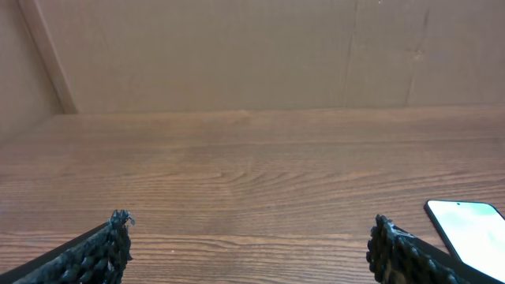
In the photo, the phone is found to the right of the gripper.
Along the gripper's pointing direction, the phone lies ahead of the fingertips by 15.3 centimetres.
